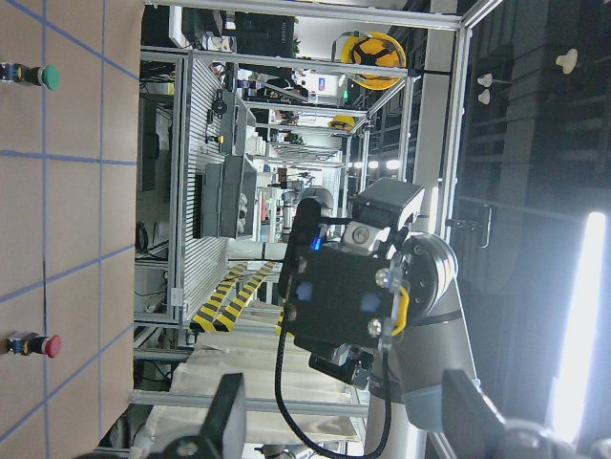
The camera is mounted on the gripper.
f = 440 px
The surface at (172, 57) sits 1.817 meters from the camera.
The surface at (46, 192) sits 0.837 meters from the camera.
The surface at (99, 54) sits 1.008 meters from the camera.
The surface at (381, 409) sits 0.525 meters from the camera.
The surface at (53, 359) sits 0.905 meters from the camera.
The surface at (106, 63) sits 1.044 meters from the camera.
